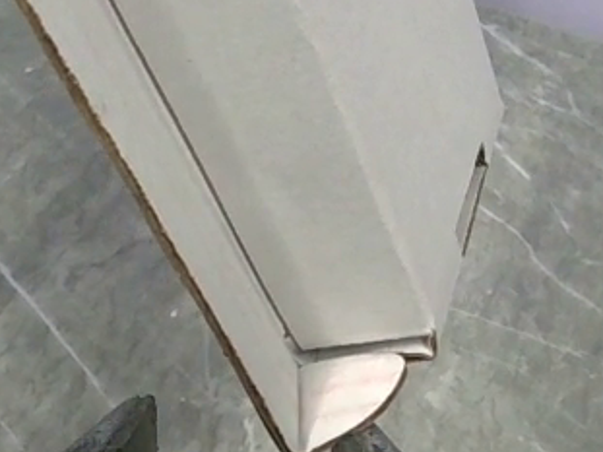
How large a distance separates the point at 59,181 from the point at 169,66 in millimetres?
346

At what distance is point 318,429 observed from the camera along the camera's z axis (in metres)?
0.126

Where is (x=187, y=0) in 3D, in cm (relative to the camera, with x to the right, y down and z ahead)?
(-1.4, -2.8, 10.7)

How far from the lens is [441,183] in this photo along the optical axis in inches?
5.75

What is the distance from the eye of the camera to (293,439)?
0.122m

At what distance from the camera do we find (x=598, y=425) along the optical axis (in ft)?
1.163

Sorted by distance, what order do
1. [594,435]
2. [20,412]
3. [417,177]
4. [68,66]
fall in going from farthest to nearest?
[594,435], [20,412], [417,177], [68,66]

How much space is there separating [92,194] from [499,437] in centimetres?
23.4

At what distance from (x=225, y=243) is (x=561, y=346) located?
304 mm

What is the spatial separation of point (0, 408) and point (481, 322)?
0.714ft

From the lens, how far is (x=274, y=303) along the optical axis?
130 mm

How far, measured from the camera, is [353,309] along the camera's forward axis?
0.130 meters

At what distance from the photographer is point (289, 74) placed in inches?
4.39

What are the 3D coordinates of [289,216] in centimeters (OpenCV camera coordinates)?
(-0.2, -0.1, 12.2)

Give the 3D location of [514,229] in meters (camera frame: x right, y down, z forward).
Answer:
(0.113, 0.003, 0.449)

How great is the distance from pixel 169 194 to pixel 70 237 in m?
0.317

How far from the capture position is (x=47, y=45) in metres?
0.089

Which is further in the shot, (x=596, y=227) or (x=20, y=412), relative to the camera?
(x=596, y=227)

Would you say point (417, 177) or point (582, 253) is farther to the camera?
point (582, 253)

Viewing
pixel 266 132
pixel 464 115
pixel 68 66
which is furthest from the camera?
pixel 464 115

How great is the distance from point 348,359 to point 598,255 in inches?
13.41

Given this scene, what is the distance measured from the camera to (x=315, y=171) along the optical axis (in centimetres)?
11.8

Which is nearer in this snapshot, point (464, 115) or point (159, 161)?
point (159, 161)
